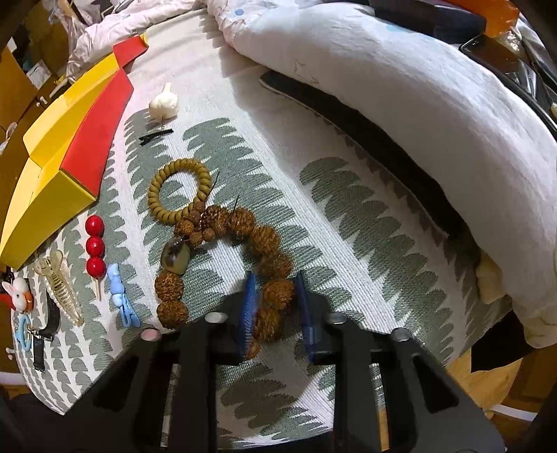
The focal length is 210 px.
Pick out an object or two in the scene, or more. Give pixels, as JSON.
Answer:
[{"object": "brown knobbly seed-bead bracelet", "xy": [265, 251]}]

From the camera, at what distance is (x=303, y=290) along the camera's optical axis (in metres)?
0.100

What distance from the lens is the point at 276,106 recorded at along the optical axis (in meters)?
0.204

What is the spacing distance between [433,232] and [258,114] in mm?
193

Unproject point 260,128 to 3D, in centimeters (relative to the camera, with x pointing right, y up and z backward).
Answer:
(-1.4, 8.9, -18.8)

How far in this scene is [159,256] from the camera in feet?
0.468

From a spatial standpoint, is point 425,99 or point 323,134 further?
point 323,134

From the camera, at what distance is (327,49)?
0.111m

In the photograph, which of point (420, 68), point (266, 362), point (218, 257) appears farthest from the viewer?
point (218, 257)

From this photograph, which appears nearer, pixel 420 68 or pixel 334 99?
pixel 420 68

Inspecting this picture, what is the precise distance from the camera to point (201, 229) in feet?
0.435

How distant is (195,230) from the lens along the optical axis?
0.132 meters

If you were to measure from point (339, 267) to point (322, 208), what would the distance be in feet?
0.146

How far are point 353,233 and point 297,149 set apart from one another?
3.38 inches

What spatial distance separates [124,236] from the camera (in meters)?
0.154

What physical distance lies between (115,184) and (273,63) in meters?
0.207

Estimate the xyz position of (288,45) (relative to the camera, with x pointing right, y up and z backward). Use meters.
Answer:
(0.012, 0.159, -0.144)

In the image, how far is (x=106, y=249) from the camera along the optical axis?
15.3cm
